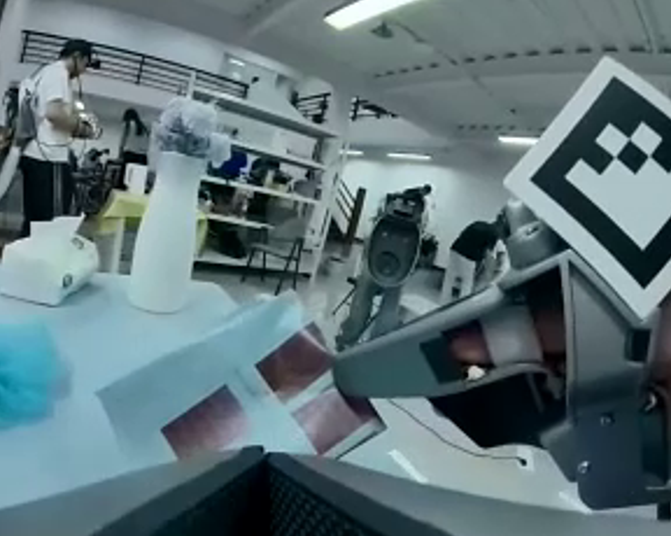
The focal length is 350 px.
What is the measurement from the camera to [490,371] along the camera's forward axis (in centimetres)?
13.8

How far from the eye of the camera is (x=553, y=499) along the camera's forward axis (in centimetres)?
148.7

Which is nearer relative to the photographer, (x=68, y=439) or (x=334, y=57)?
(x=68, y=439)

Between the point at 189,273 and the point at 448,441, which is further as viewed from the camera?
the point at 448,441

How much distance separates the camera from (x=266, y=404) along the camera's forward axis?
0.619 ft

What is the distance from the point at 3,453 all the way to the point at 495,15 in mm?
3705

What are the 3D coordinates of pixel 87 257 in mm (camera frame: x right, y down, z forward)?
(-388, -19, 467)

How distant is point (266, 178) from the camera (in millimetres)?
3959

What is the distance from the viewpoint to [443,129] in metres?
5.661

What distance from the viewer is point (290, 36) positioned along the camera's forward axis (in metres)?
3.848

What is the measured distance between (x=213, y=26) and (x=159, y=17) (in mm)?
612

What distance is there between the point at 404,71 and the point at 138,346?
4.887m

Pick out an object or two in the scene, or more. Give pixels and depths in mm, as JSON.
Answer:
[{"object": "wrapper", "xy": [215, 402], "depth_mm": 185}]

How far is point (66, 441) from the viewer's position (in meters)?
0.188

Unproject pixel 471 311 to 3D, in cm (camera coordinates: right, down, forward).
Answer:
(5.3, 1.6, 13.7)

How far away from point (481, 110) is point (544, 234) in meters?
5.608

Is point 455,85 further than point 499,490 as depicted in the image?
Yes

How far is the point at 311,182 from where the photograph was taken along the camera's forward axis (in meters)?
4.475
